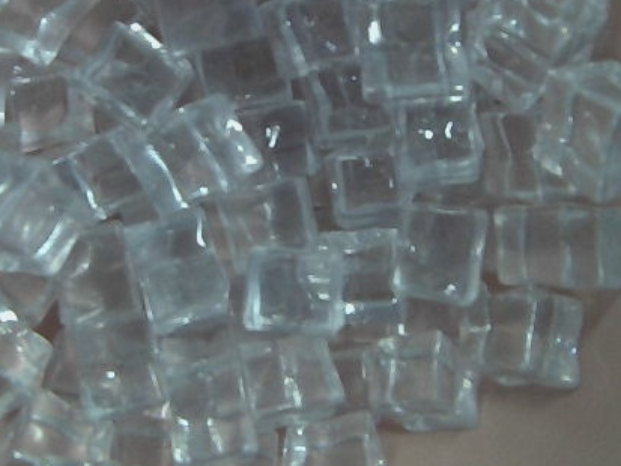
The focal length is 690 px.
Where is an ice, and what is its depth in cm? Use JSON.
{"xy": [561, 245], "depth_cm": 16.9}
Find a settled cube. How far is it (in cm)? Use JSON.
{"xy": [23, 0], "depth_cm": 16.6}
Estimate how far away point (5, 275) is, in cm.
17.4
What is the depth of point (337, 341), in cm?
19.2
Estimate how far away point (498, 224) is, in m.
0.175
